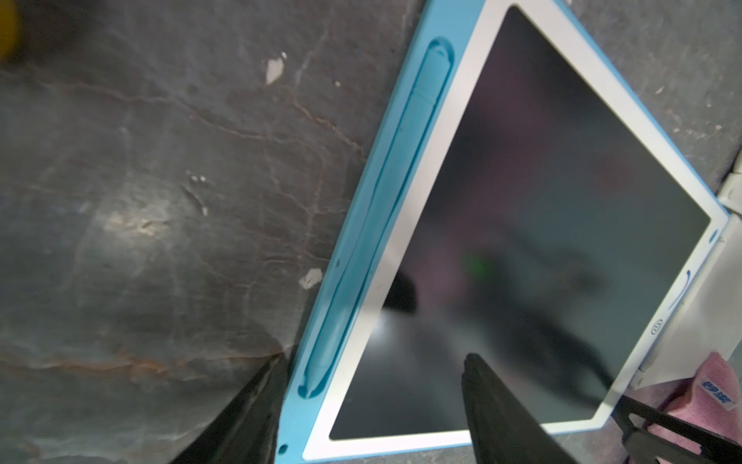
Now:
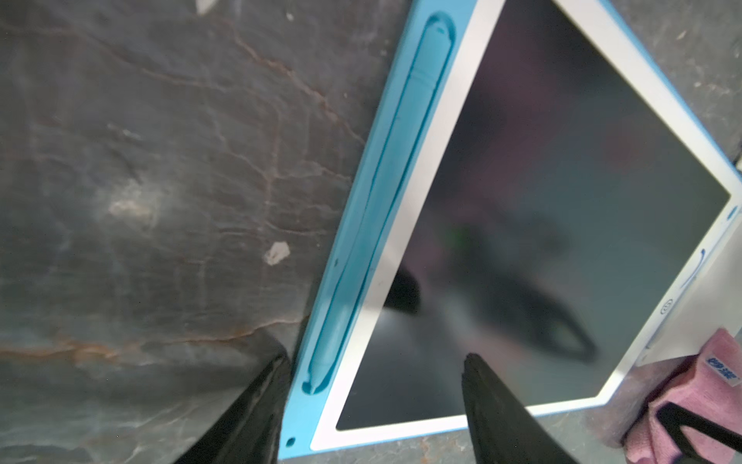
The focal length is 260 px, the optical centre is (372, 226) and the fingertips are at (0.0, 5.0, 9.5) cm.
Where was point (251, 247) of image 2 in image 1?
[290, 273]
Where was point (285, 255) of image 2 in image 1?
[318, 280]
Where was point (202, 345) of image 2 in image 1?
[239, 362]
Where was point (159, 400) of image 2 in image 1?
[196, 413]
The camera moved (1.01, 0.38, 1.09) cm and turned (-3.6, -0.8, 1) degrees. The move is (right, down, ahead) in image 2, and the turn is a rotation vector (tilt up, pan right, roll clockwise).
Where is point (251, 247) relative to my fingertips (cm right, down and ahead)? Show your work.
Same point in image 1: (290, 273)
Lens distortion: small
Without the rotation = (290, 273) rotated by (3.6, 0.8, -1) degrees = (295, 258)
Shift in x = 295 - 251 = 44 px
Pixels from centre = 295 - 372 = -77 px
Depth = (focal length * move right - pixels from centre * move ahead) / shift = (260 * 1.01 - (-77) * 1.09) / 44 = (262.6 - (-83.93)) / 44 = 346.53 / 44 = 7.9 cm
Right of the camera = (x - centre x) * depth / focal length = (251 - 372) * 7.9 / 260 = -3.7 cm
Down from the camera = (y - centre y) * depth / focal length = (247 - 226) * 7.9 / 260 = 0.6 cm
Offset = (right, down, depth) - fingertips = (-3.7, 0.6, 7.9) - (0.0, 5.0, 9.5) = (-3.7, -4.4, -1.6) cm
Between the fingers? no
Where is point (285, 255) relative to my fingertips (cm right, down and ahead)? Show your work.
Same point in image 1: (318, 280)
Lens distortion: small
Without the rotation = (318, 280) rotated by (3.6, 0.8, -1) degrees = (323, 264)
Shift in x = 323 - 285 = 38 px
Pixels from centre = 323 - 372 = -49 px
Depth = (focal length * move right - pixels from centre * move ahead) / shift = (260 * 1.01 - (-49) * 1.09) / 38 = (262.6 - (-53.41)) / 38 = 316.01 / 38 = 8.3 cm
Right of the camera = (x - centre x) * depth / focal length = (285 - 372) * 8.3 / 260 = -2.8 cm
Down from the camera = (y - centre y) * depth / focal length = (255 - 226) * 8.3 / 260 = 0.9 cm
Offset = (right, down, depth) - fingertips = (-2.8, 0.9, 8.3) - (0.0, 5.0, 9.5) = (-2.8, -4.1, -1.2) cm
Between the fingers? no
